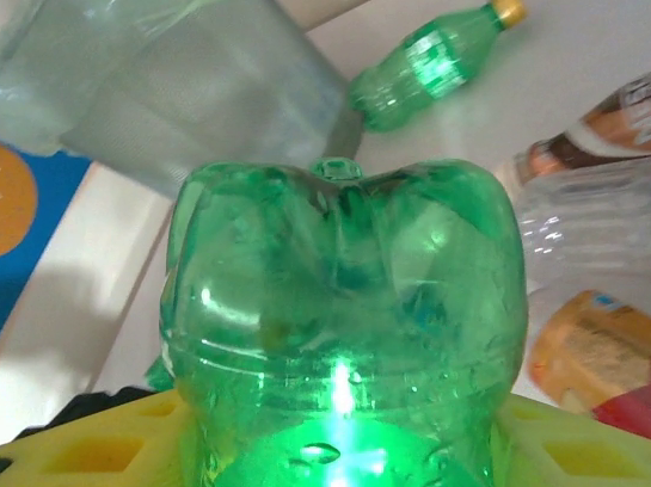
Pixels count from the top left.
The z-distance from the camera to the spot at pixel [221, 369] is 6.5 cm.
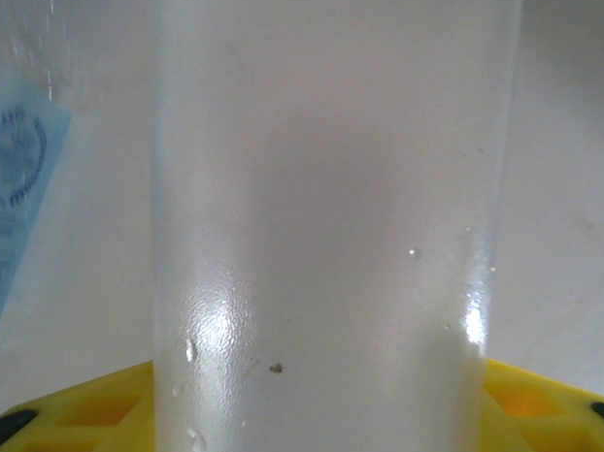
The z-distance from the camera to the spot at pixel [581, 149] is 18.3 cm.
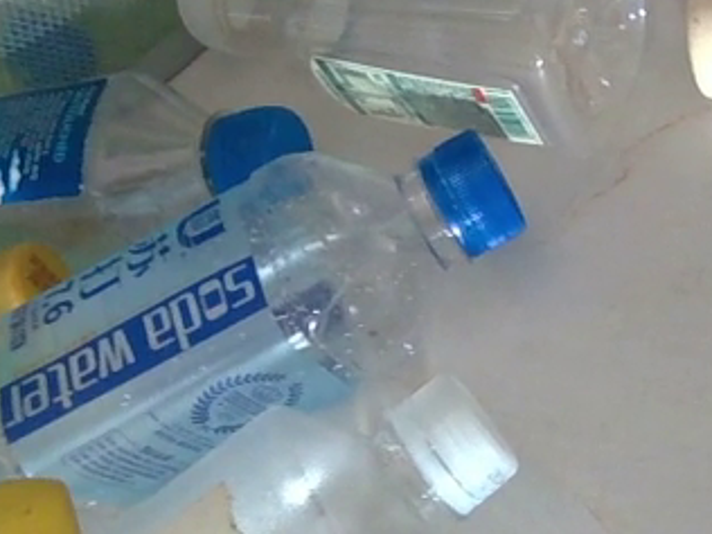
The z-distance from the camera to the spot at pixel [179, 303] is 23.1 cm.
